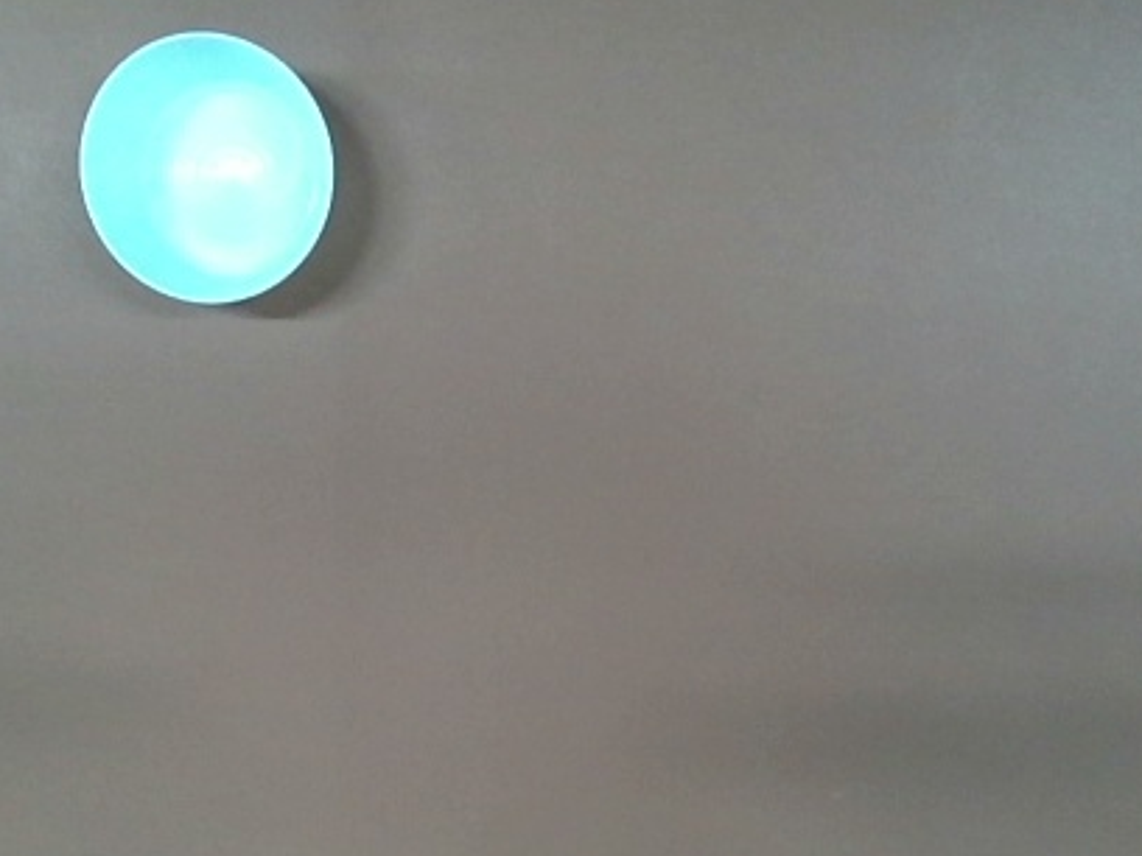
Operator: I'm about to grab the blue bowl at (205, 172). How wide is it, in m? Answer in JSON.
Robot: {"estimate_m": 0.123}
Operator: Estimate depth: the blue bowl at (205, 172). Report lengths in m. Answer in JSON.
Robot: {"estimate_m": 0.537}
